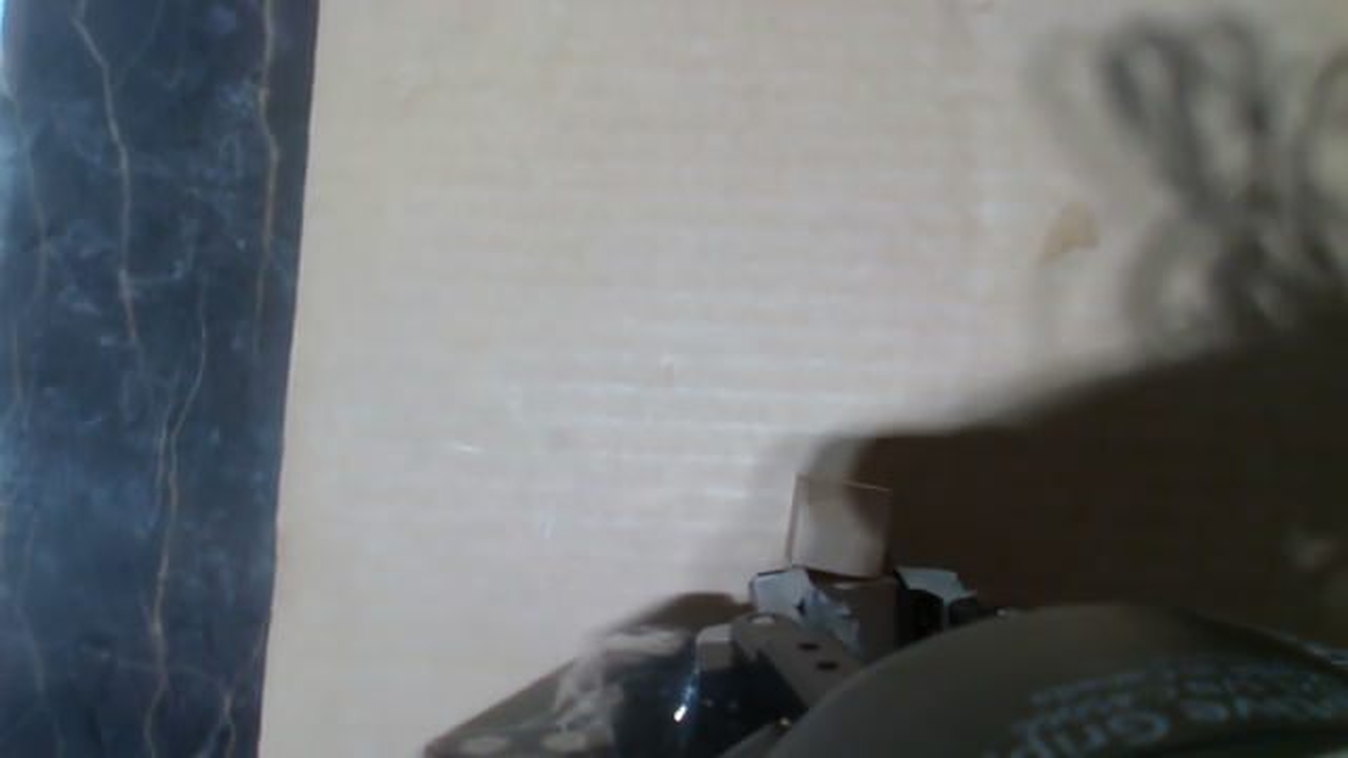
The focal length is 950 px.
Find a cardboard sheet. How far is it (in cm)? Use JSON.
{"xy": [712, 230], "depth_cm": 23.3}
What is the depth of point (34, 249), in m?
0.240
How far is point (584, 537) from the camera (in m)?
0.224
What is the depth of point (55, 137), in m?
0.242
